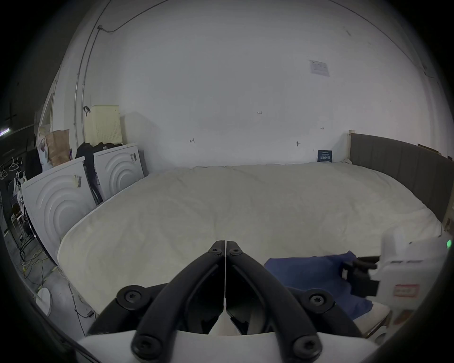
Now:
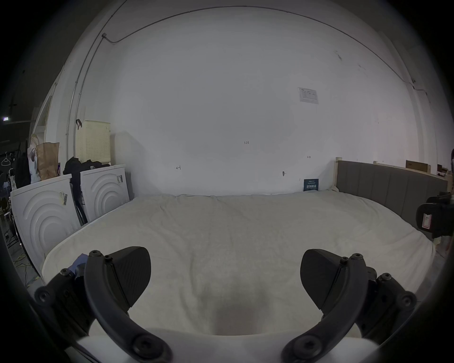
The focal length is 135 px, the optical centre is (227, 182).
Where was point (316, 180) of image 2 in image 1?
[330, 152]
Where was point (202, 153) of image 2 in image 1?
[216, 125]
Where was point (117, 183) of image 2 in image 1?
[131, 161]
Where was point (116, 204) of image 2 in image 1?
[131, 182]
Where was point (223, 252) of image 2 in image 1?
[245, 211]
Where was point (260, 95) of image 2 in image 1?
[270, 66]
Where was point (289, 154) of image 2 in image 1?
[302, 124]
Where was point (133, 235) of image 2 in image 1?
[151, 204]
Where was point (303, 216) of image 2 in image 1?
[318, 182]
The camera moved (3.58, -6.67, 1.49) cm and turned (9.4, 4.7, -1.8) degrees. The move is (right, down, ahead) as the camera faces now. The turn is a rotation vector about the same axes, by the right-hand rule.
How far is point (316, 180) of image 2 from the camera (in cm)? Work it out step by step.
Match in image 1: (330, 152)
Lens distortion: too large to triangulate
Estimated depth ~ 115.4 cm
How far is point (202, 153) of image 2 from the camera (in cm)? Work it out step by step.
Match in image 1: (216, 125)
Lens distortion: small
With the camera's turn undone = (216, 125) rotated by (-9.4, -4.7, 1.8) degrees = (207, 149)
Disparity in x = 207 - 202 = 5 px, too small to triangulate
Estimated depth ~ 117.9 cm
